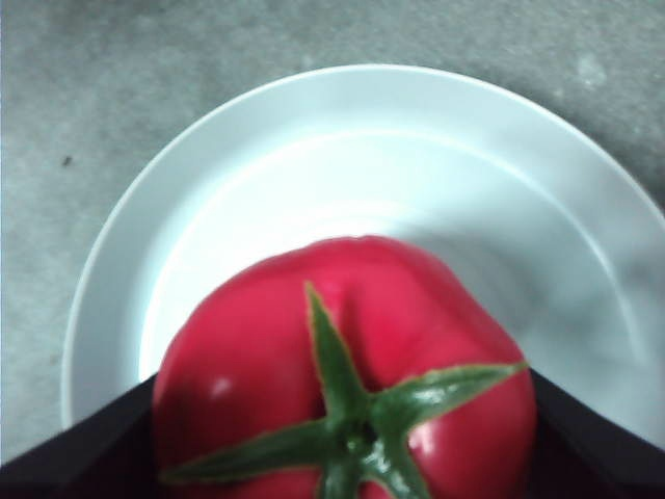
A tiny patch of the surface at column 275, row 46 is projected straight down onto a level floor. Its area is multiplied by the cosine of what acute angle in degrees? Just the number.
0

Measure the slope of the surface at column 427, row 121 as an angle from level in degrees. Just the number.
35

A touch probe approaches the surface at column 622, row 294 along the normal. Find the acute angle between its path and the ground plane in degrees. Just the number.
66

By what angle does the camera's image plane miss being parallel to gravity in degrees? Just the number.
72

